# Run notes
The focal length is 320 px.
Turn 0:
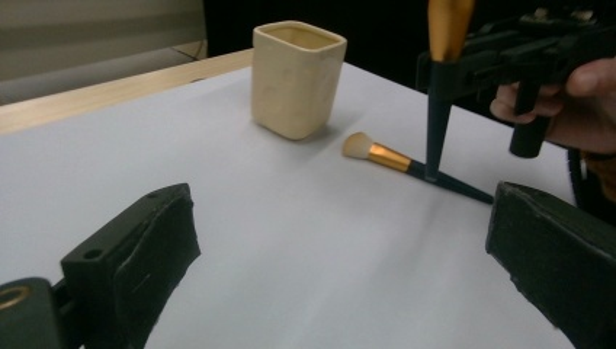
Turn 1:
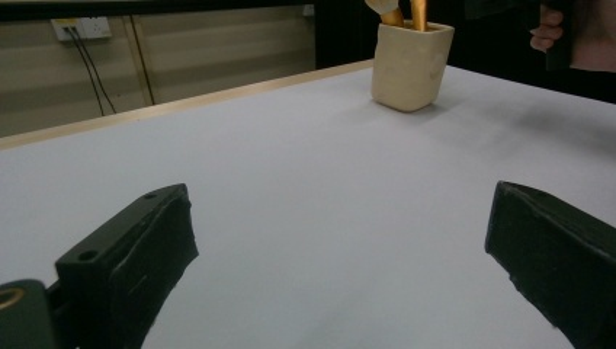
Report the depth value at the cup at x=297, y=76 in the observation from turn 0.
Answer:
0.312 m
